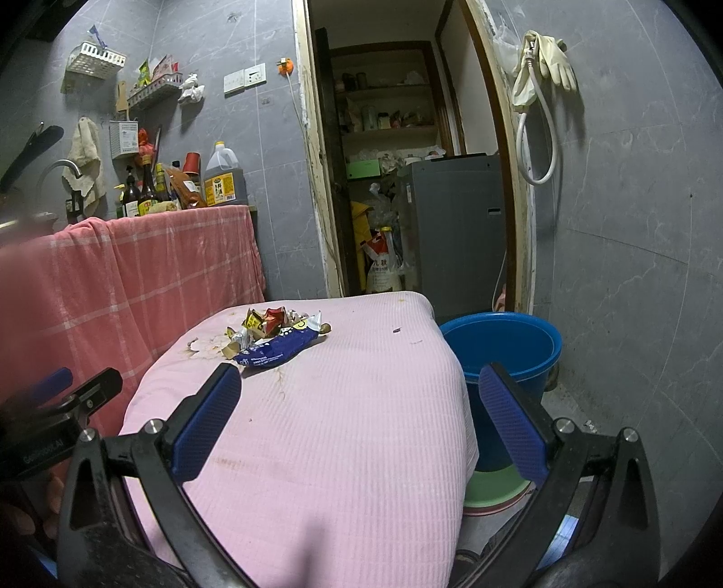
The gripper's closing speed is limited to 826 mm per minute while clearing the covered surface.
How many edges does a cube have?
Twelve edges
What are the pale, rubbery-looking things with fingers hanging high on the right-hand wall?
They are rubber gloves.
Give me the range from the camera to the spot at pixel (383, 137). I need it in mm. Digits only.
1947
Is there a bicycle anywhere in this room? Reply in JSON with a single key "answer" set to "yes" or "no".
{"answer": "no"}
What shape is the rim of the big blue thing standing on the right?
The rim is round.
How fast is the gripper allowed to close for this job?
The gripper may close at up to 826 mm per minute.
